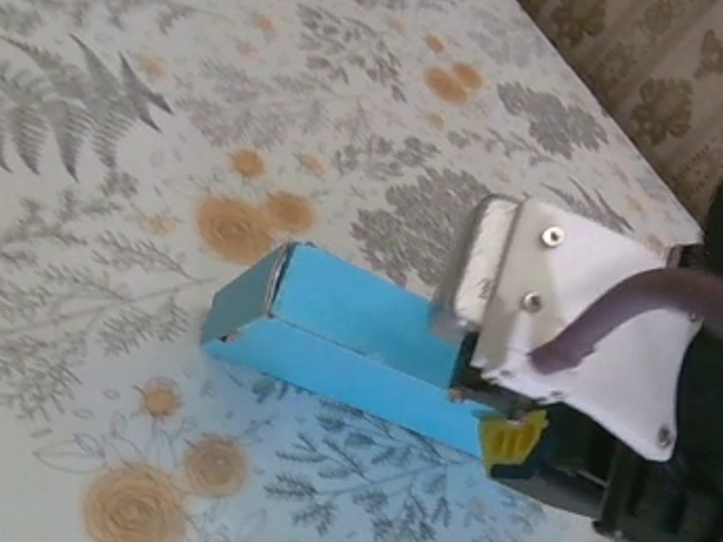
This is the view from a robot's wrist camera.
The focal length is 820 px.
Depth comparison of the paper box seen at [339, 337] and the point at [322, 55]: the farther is the point at [322, 55].
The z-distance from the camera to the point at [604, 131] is 772 mm.
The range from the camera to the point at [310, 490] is 371 mm.
